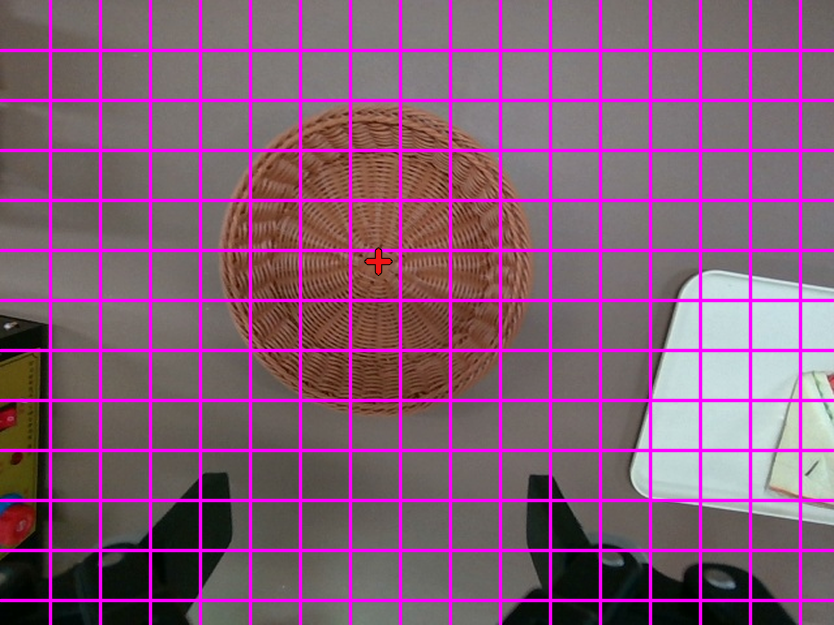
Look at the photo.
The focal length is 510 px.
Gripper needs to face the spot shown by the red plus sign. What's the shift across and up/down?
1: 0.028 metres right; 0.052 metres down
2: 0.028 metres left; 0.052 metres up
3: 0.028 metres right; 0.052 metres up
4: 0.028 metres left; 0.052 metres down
2
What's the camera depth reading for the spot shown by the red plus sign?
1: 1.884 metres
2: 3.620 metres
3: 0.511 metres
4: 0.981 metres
3
